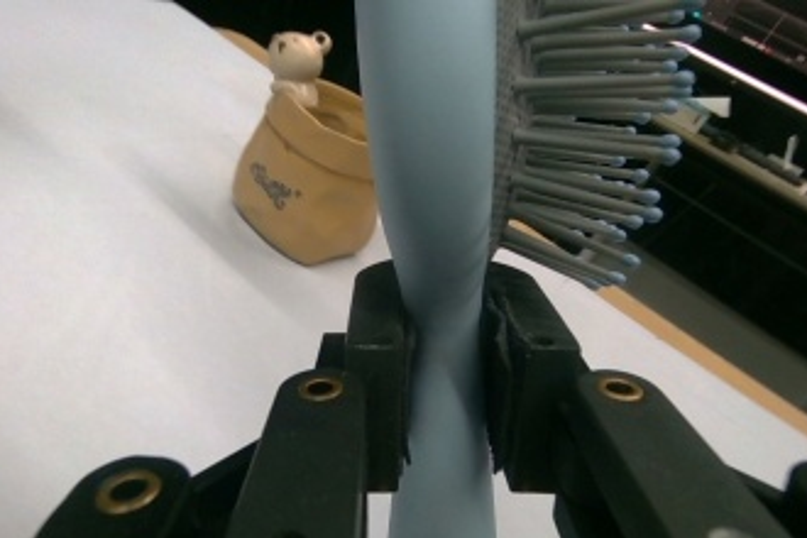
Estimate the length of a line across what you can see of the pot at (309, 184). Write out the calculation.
Real span ≈ 11.4 cm
Edges: (304, 33), (304, 265)
Span in pixels = 265 - 33 = 232 px
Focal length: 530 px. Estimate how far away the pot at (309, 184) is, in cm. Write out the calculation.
Distance = focal length × real span / span in pixels = 530 × 11.4 / 232 = 26.0 cm
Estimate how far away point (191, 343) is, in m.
0.214
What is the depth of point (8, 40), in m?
0.354
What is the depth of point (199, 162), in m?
0.331
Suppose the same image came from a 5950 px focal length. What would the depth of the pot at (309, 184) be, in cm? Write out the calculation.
Distance = focal length × real span / span in pixels = 5950 × 11.4 / 232 = 292.4 cm
